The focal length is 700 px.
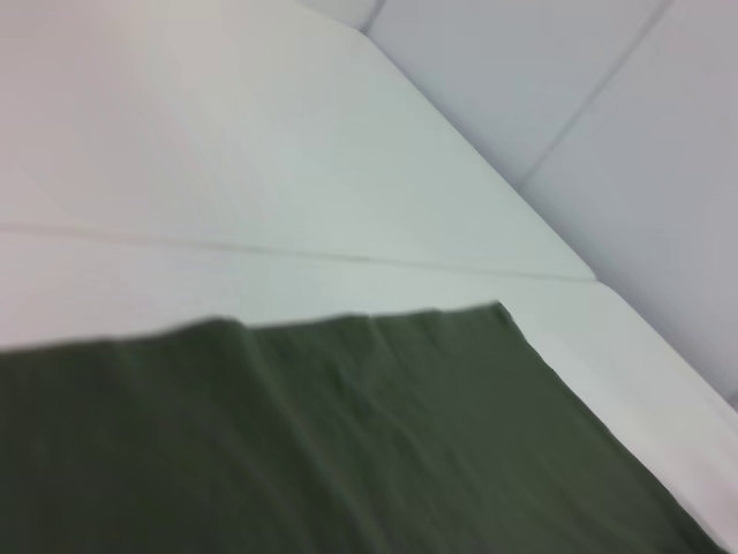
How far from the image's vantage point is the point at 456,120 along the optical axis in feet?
3.60

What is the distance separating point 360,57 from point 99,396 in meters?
0.85

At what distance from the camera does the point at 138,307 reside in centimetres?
36.4

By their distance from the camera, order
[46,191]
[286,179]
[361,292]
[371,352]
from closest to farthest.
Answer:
[46,191]
[371,352]
[361,292]
[286,179]

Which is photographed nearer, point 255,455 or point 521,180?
point 255,455

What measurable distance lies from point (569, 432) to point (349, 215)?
25.0 cm

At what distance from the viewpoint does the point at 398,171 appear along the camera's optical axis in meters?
0.77

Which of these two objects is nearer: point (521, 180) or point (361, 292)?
point (361, 292)

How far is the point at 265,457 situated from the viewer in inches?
12.97

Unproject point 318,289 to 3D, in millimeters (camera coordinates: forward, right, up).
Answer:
(480, -29, -5)

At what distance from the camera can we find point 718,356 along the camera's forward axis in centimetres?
86.7

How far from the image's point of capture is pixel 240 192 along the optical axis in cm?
52.2

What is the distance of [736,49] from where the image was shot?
0.85 meters

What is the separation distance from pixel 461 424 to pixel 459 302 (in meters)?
0.17

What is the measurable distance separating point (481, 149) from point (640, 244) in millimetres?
279

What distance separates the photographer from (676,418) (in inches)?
26.73

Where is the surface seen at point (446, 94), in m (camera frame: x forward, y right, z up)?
(1.108, 0.134, 0.296)

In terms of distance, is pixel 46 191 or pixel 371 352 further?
pixel 371 352

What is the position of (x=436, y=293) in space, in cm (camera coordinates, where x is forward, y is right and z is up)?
(58.5, 6.2, -0.9)

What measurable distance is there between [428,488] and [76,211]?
24.7 centimetres

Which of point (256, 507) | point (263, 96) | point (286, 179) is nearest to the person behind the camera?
point (256, 507)

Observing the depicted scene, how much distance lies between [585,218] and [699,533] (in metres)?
0.54

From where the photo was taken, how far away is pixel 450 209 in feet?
2.54
